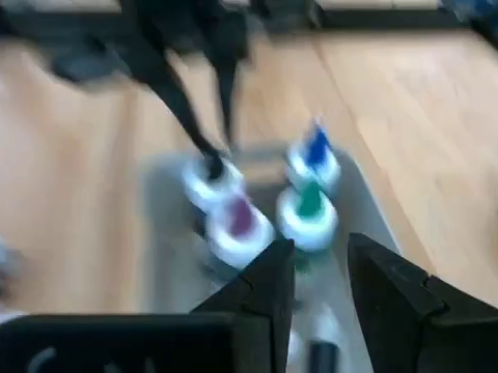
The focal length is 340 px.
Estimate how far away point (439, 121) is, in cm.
39.2
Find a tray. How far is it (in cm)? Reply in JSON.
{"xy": [180, 285], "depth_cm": 23.4}
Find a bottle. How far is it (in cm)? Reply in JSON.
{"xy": [313, 165], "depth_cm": 18.6}
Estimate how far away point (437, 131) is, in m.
0.381
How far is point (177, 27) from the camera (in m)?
0.221
